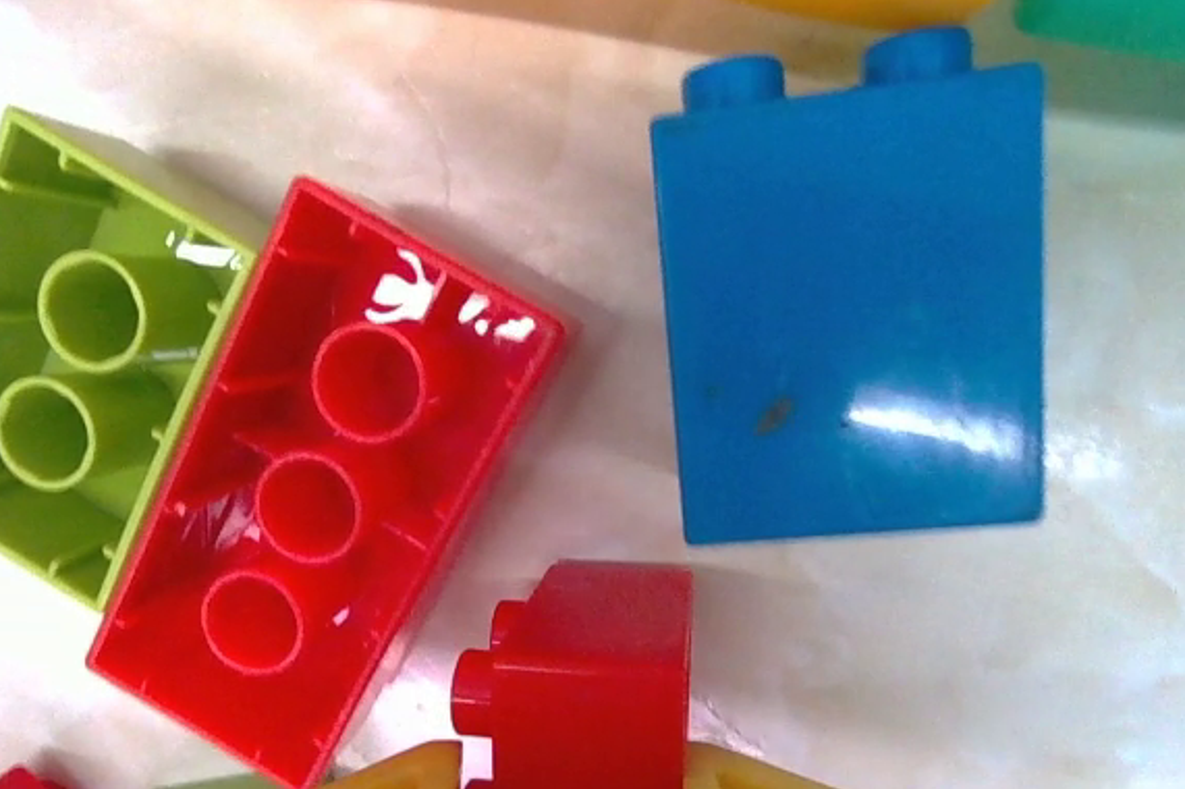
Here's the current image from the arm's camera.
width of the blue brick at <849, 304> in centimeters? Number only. 3.2
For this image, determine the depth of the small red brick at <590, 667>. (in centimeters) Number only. 8.1
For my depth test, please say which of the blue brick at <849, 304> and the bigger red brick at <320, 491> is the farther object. bigger red brick
